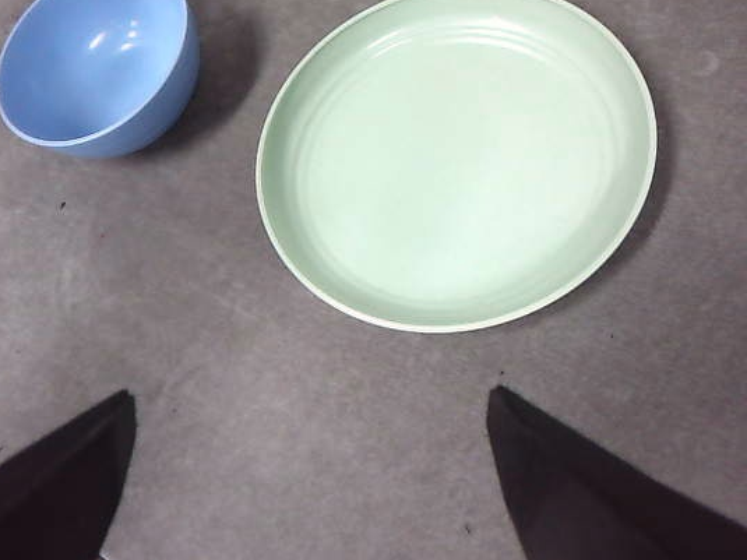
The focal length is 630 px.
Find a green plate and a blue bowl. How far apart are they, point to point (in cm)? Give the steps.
Green plate: at (457, 154), depth ≈ 34.2 cm
Blue bowl: at (97, 70), depth ≈ 43.4 cm
Difference in the image plane ≈ 23.8 cm
Depth difference = 43.4 - 34.2 = 9.2 cm
Total distance = sqrt(difference in the image plane^2 + depth difference^2) = sqrt(23.8^2 + 9.2^2) = 25.5 cm
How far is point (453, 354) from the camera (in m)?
0.31
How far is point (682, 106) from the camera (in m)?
0.32
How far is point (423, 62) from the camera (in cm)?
36.5
